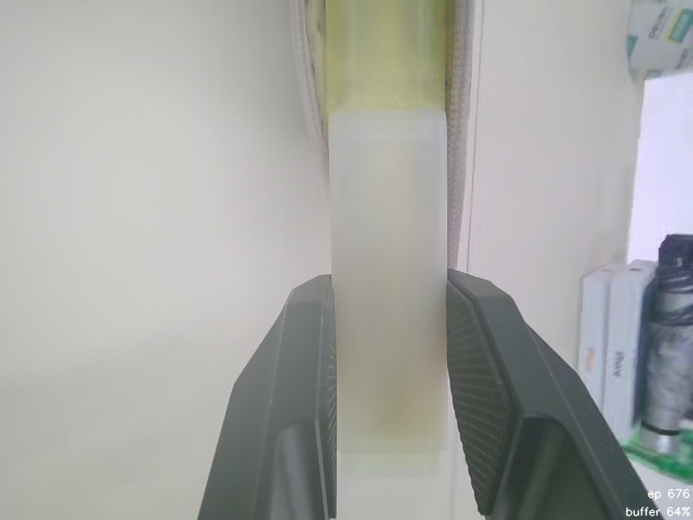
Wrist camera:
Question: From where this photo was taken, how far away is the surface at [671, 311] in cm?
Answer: about 43.3 centimetres

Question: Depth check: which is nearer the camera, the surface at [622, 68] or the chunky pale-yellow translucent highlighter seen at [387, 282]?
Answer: the chunky pale-yellow translucent highlighter seen at [387, 282]

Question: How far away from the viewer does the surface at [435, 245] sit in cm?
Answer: about 8.8 centimetres

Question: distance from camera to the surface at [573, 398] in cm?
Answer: about 6.1 centimetres

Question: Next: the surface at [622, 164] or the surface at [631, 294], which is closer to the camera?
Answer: the surface at [631, 294]

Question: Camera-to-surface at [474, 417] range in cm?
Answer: about 7.0 centimetres

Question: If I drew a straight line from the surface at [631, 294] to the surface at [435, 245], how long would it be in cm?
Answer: about 43.5 centimetres

